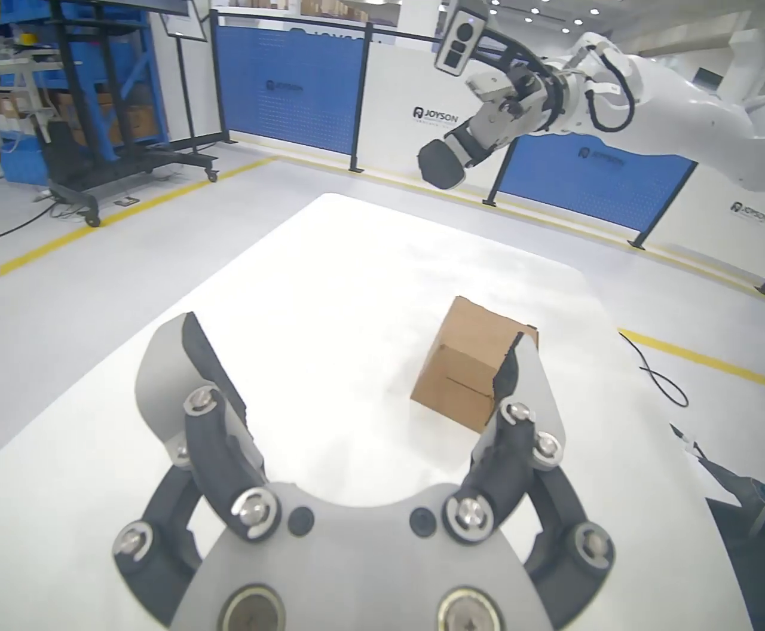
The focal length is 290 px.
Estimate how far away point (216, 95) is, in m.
2.901
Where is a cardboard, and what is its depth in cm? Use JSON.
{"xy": [474, 338], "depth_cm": 24.3}
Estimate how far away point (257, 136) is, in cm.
310.0
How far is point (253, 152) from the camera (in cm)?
304.1
